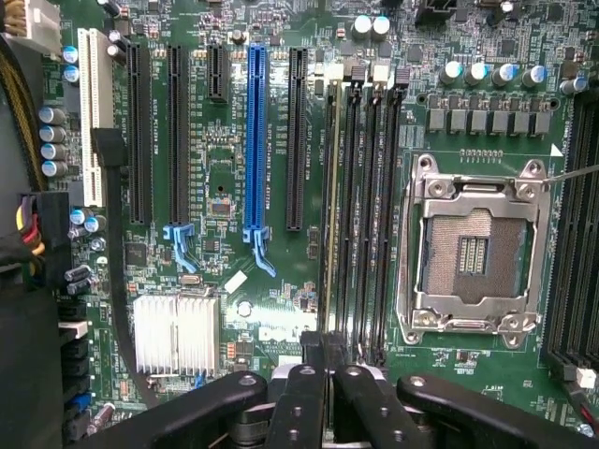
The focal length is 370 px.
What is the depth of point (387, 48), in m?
0.19
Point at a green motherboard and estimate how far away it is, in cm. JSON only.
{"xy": [352, 238], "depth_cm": 19.8}
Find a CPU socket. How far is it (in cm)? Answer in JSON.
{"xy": [473, 229], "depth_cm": 19.4}
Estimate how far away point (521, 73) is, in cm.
18.6
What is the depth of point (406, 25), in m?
0.18
